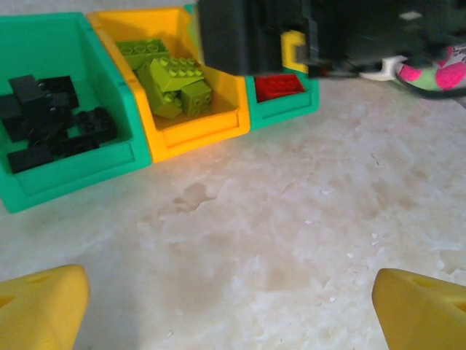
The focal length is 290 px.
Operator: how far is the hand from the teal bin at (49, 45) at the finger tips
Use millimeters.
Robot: 326 millimeters from the fingertips.
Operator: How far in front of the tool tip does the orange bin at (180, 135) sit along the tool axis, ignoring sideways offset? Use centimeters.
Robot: 20.4 centimeters along the approach axis.
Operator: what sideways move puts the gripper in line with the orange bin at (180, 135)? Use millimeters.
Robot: Should be 50 millimeters to the left.
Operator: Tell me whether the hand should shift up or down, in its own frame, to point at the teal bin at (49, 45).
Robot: Move the gripper up.
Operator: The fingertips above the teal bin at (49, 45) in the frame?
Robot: No.
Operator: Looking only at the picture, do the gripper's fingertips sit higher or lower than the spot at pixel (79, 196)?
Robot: In the picture, the gripper's fingertips appear lower than the spot at pixel (79, 196).
